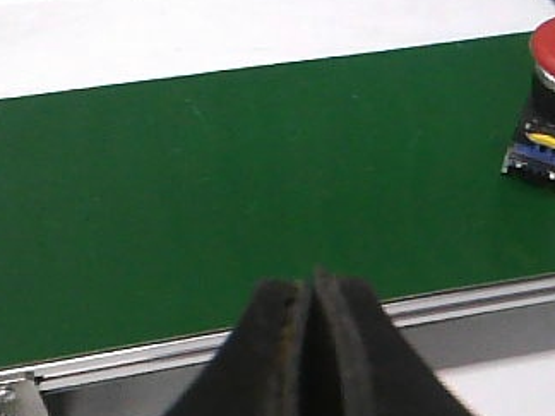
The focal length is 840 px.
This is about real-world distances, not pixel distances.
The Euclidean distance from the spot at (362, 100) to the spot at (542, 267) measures 123 mm.
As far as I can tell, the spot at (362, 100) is 419 mm from the camera.
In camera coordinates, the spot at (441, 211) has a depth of 378 mm.
